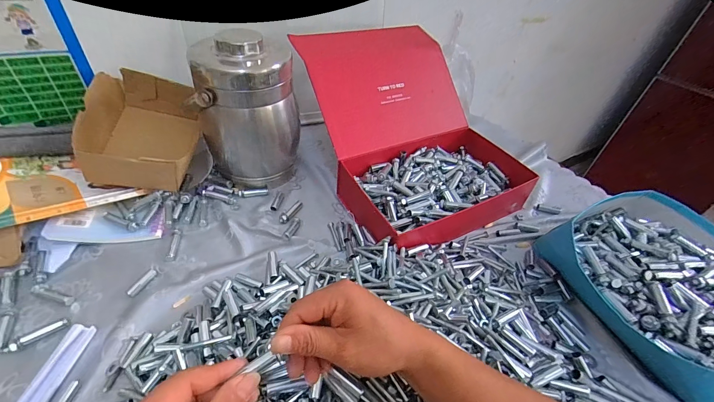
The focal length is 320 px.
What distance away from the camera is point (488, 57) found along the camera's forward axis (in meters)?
1.077

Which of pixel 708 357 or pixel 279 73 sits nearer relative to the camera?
pixel 708 357

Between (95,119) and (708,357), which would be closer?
(708,357)

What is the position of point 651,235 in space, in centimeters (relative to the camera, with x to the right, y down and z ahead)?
(42.1, 5.0, 45.0)

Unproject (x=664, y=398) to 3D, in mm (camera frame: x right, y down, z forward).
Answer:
(355, 228, 364)

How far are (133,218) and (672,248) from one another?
78.1 cm

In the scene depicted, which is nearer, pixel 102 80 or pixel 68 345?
pixel 68 345

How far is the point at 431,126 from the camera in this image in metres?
0.607

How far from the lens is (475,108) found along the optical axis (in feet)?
3.893

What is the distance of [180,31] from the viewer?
1.816 feet

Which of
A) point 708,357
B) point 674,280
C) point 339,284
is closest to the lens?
point 339,284

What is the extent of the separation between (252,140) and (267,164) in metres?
0.053

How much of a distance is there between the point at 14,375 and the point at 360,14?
0.769m

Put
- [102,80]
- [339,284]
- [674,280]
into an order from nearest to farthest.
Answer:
[339,284], [674,280], [102,80]

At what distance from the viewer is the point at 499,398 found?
0.263 meters

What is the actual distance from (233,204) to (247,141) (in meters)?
0.110

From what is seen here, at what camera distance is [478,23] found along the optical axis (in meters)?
1.043

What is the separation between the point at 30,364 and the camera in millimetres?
347

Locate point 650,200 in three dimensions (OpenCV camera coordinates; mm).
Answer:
(489, 0, 526)

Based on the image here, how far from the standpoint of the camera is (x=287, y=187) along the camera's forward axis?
1.925ft

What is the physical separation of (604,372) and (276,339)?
0.409m

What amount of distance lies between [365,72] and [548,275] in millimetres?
459

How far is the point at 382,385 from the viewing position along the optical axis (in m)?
0.310
